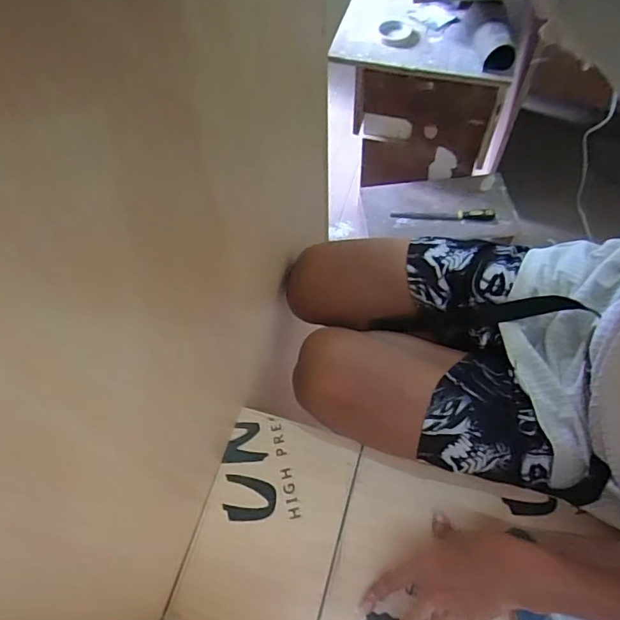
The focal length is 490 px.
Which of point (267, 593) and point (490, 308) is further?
point (490, 308)

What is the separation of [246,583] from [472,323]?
1.207 ft

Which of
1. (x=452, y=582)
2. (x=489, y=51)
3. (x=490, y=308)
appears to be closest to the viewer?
(x=452, y=582)

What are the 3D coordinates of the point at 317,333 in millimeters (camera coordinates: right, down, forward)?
(10, 28, 591)

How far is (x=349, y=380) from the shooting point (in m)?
0.523

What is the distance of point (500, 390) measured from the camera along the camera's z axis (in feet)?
1.705

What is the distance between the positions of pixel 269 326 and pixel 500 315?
0.291 metres

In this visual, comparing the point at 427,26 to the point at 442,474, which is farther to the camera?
the point at 427,26

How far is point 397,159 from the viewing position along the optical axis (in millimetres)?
1538

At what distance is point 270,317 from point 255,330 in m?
0.028

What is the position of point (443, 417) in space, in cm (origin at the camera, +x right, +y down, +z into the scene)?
(13.7, 11.0, 50.8)

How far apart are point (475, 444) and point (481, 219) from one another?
103.7 cm

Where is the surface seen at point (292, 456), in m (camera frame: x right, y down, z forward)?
(-0.020, 0.167, 0.562)

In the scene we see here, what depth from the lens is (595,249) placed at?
592mm

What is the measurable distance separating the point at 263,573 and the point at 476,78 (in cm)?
114.2

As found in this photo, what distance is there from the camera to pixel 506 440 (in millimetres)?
503

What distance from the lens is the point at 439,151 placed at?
57.12 inches

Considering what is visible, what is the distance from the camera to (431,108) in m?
1.352

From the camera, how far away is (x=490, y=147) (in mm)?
1370

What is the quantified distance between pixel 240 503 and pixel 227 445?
0.068m

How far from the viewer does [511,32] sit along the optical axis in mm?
1123

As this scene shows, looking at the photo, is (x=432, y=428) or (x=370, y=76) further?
(x=370, y=76)

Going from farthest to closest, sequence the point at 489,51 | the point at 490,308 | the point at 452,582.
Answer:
1. the point at 489,51
2. the point at 490,308
3. the point at 452,582
